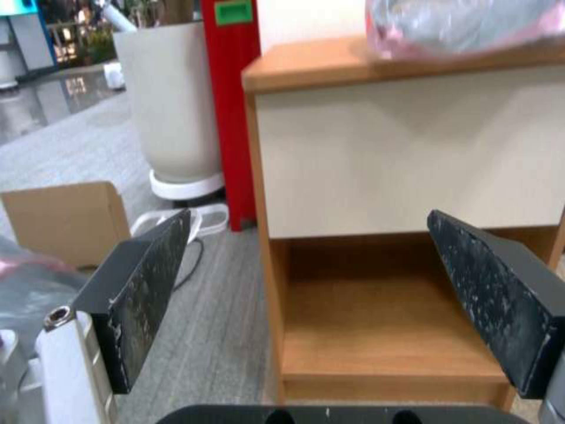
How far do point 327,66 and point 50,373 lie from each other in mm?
293

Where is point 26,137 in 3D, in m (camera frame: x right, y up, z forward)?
(-2.007, 0.432, 2.224)

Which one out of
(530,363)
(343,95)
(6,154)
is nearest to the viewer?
(530,363)

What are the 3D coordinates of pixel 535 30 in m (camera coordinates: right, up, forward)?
(0.198, 0.106, 0.223)

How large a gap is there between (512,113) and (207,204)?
94.5 cm

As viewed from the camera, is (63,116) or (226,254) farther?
(63,116)

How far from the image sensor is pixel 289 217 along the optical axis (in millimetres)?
380

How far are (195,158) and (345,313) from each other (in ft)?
2.200

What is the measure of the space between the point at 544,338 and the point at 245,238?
0.885 metres

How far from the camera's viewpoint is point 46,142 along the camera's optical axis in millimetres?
2053

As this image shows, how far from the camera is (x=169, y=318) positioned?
2.336 ft

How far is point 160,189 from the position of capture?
3.439 feet

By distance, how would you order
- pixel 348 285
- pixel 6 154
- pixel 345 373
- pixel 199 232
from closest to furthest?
pixel 345 373 < pixel 348 285 < pixel 199 232 < pixel 6 154

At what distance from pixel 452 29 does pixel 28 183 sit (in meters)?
1.936

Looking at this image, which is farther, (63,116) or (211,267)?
(63,116)

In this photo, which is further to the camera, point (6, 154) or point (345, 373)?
point (6, 154)

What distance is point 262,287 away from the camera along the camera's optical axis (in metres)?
0.760

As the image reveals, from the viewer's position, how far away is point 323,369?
0.491m

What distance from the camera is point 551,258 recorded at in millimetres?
371

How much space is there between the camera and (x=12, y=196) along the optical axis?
0.789 meters

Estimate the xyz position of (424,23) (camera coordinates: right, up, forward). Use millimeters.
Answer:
(133, 132, 267)

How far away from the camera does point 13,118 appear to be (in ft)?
9.181

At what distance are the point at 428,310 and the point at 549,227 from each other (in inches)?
9.49
